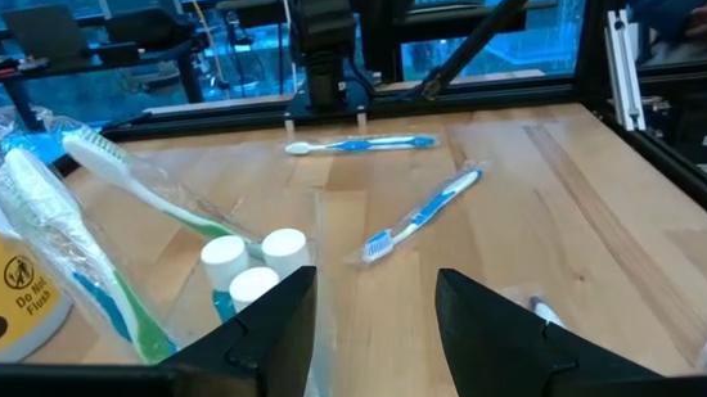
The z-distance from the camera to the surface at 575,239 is 13.1 in.
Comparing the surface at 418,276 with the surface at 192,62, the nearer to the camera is the surface at 418,276.
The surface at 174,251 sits 15.0 in from the camera.
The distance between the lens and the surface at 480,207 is 15.3 in.
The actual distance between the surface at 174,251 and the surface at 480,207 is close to 11.3 in.
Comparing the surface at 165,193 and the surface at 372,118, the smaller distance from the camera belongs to the surface at 165,193.
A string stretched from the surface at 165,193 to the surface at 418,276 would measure 7.4 in.
